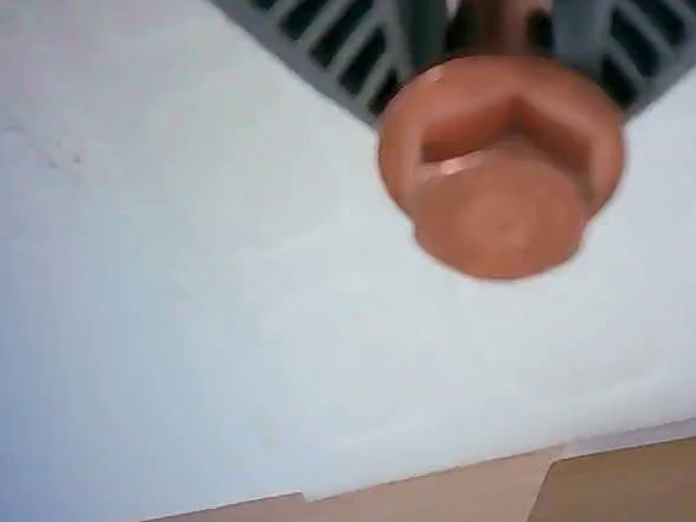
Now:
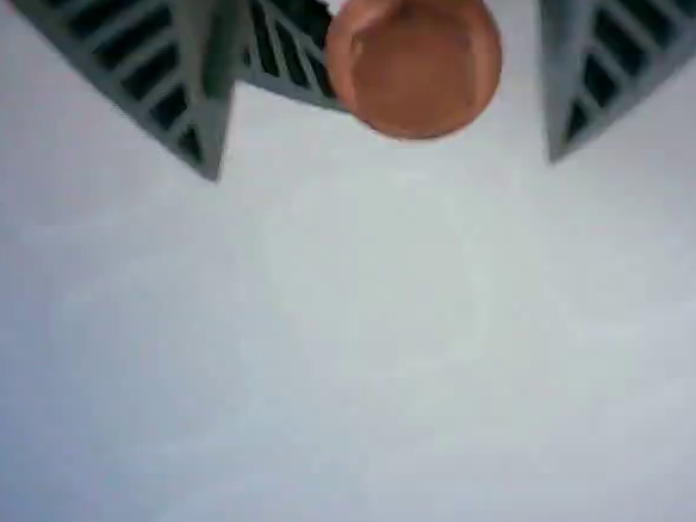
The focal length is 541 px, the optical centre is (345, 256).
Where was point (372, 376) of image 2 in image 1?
[330, 480]
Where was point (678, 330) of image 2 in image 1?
[631, 417]
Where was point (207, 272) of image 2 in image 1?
[152, 372]
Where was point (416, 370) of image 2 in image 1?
[376, 471]
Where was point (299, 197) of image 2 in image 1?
[250, 292]
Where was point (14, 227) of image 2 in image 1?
out of view
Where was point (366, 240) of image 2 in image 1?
[319, 334]
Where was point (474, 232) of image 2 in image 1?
[426, 324]
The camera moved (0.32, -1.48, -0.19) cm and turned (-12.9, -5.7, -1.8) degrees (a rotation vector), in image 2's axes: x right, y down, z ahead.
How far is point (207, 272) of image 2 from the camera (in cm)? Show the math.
In image 1: (152, 372)
Lens distortion: small
Without the rotation = (152, 372) rotated by (12.9, 5.7, 1.8) degrees = (213, 242)
Parallax in y = 242 − 272 = -30 px
Pixels from centre = 242 − 256 = -14 px
Depth = (focal length × move down − pixels from centre × move ahead) / parallax = (541 × (-1.48) − (-14) × (-0.19)) / (-30) = (-800.68 − 2.66) / (-30) = -803.34 / (-30) = 26.8 cm
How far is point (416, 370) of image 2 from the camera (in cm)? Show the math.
In image 1: (376, 471)
Lens distortion: small
Without the rotation = (376, 471) rotated by (12.9, 5.7, 1.8) degrees = (423, 342)
Parallax in y = 342 − 370 = -28 px
Pixels from centre = 342 − 256 = 86 px
Depth = (focal length × move down − pixels from centre × move ahead) / parallax = (541 × (-1.48) − 86 × (-0.19)) / (-28) = (-800.68 − (-16.34)) / (-28) = -784.34 / (-28) = 28.0 cm
